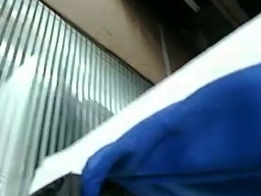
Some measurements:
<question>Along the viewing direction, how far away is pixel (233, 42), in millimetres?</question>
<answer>595 millimetres</answer>
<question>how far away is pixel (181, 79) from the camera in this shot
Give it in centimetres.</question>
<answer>62.7 centimetres</answer>
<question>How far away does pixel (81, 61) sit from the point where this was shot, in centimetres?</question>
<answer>149.0 centimetres</answer>
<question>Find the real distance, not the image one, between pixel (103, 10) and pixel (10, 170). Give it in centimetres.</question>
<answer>100.0 centimetres</answer>
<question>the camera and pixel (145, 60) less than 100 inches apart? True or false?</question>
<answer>true</answer>
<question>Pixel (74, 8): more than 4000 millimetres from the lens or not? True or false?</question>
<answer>false</answer>
